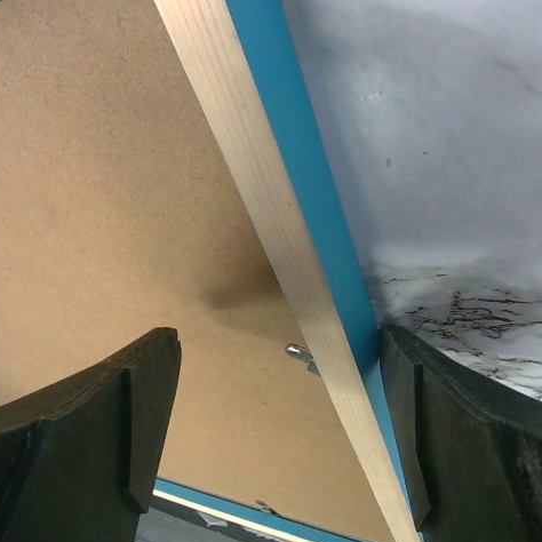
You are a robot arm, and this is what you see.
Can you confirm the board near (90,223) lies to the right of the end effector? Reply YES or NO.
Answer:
NO
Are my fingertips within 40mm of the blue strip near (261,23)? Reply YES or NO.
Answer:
NO
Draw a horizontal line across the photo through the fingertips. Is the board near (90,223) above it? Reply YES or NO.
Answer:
YES
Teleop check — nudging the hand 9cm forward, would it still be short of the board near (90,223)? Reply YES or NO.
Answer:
NO
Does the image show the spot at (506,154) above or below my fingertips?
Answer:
above
